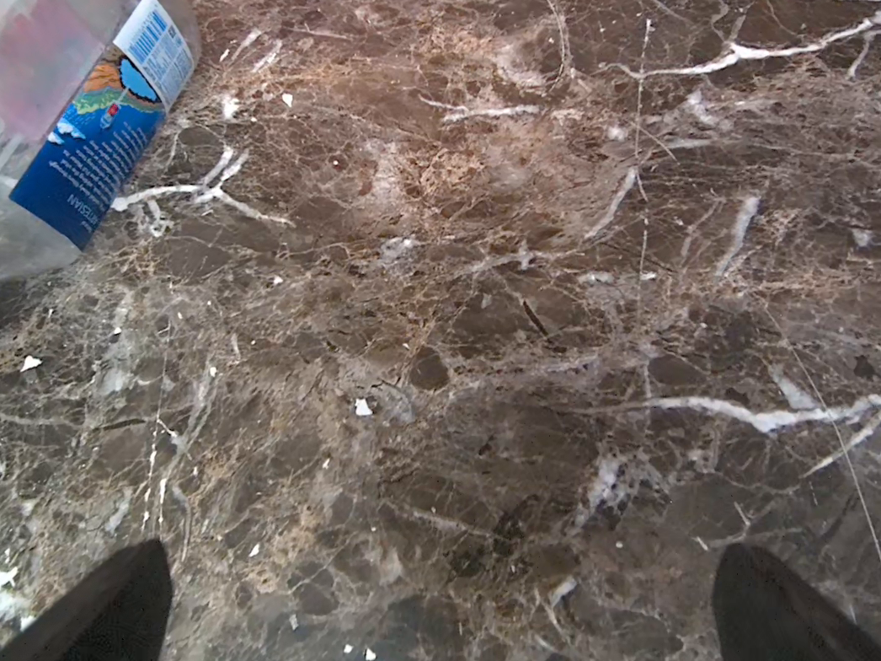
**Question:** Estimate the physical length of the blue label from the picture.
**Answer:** Probably 10.2 centimetres.

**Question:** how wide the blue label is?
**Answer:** Probably around 3.9 centimetres.

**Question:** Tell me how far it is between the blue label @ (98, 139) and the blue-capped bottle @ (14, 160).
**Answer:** About 3.3 centimetres apart.

